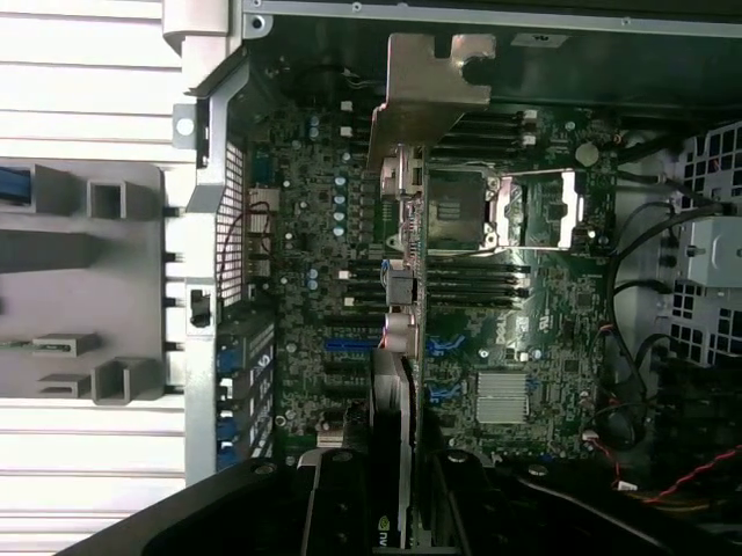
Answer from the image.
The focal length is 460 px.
Prompt: Any idea how wide the small silver heat sink is?
Response: 4.3 centimeters.

Prompt: Estimate depth: the motherboard.
Response: 38.5 centimeters.

Prompt: Depth to the processor socket, please.
Response: 38.1 centimeters.

Prompt: Find the depth of the small silver heat sink.
Response: 39.2 centimeters.

